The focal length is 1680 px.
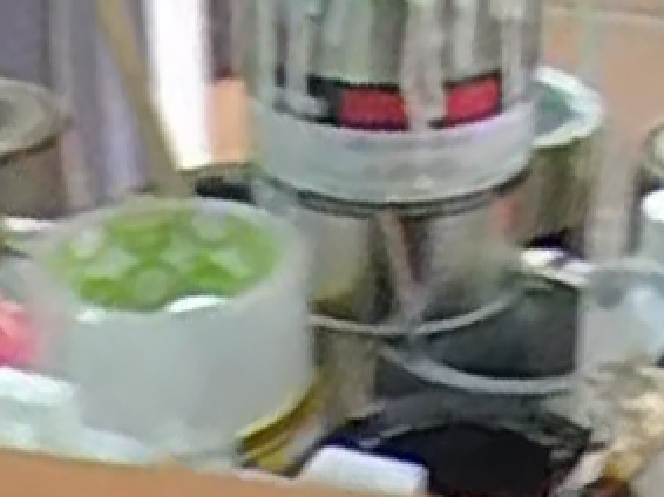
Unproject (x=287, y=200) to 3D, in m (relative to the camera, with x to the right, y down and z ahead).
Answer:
(-0.016, -0.017, 0.614)

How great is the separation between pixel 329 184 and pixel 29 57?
1322mm

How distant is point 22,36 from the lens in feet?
6.07

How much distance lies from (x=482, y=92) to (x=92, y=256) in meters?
0.15

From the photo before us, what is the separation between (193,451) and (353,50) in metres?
0.17

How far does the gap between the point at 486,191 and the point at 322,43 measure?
0.08 m

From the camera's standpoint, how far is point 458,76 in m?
0.58

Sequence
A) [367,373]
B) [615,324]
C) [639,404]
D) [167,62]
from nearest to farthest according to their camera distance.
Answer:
[639,404] < [615,324] < [367,373] < [167,62]

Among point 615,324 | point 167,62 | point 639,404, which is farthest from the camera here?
point 167,62

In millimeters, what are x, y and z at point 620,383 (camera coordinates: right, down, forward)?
(86, 40, 501)

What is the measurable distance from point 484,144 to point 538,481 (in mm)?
121

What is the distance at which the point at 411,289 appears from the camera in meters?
0.61

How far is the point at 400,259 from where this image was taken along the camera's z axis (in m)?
0.61

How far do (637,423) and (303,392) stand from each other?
139mm

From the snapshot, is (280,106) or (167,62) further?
(167,62)

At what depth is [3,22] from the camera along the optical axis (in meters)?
1.84

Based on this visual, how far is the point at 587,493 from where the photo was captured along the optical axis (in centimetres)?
50.5

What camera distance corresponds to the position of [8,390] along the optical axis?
474mm

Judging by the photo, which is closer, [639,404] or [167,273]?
[639,404]

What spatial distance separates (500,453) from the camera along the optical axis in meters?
0.56

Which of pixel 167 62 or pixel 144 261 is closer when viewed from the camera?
pixel 144 261

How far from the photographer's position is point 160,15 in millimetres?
2255

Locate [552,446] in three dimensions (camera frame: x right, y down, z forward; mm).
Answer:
(73, 66, 558)
